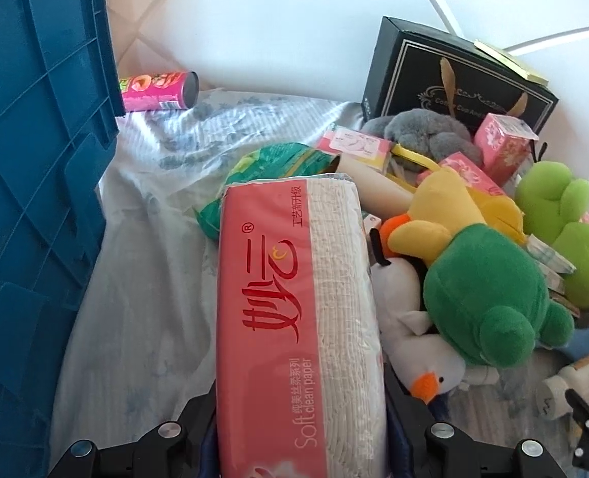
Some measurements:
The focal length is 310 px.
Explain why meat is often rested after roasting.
Resting lets the juices settle back through the meat, so less is lost when it is carved.

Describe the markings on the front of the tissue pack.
It has large red Chinese characters on a pink panel, with the words "Soft clean paper" in pale lettering below.

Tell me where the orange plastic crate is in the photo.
The plastic crate is blue, and it's on the left.

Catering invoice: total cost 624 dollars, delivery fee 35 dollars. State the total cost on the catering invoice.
624 dollars

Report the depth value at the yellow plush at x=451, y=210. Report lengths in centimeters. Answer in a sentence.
The estimated depth of the yellow plush at x=451, y=210 from the camera is 24.5 centimetres.

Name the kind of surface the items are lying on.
A crinkled, pale grey sheet

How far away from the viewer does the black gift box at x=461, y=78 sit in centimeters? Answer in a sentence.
The black gift box at x=461, y=78 sits 34.9 centimetres from the camera.

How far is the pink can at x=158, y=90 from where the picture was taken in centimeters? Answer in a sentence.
Seen from the camera, the pink can at x=158, y=90 lies at a depth of 43.6 centimetres.

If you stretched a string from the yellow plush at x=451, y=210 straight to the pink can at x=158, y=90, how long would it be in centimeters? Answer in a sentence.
The yellow plush at x=451, y=210 and the pink can at x=158, y=90 are 45.5 centimetres apart.

